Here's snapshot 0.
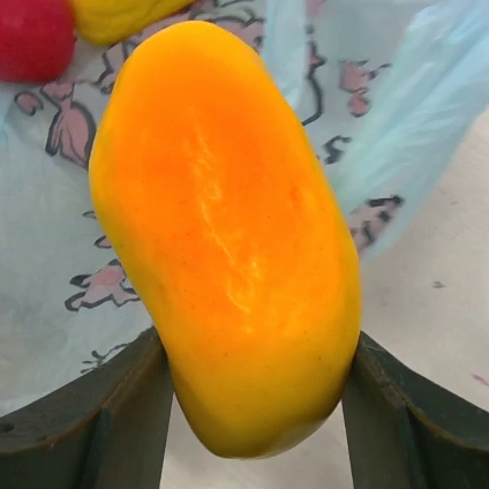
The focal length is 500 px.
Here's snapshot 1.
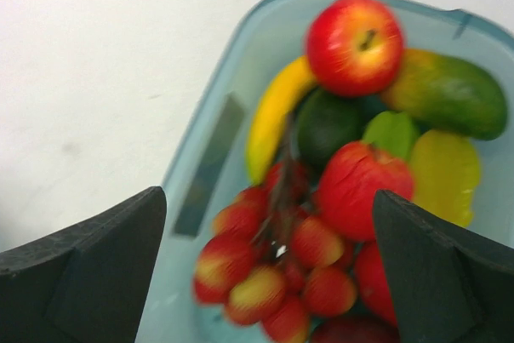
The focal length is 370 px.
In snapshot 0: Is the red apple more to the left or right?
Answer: Left
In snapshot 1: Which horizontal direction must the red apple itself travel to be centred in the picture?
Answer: Left
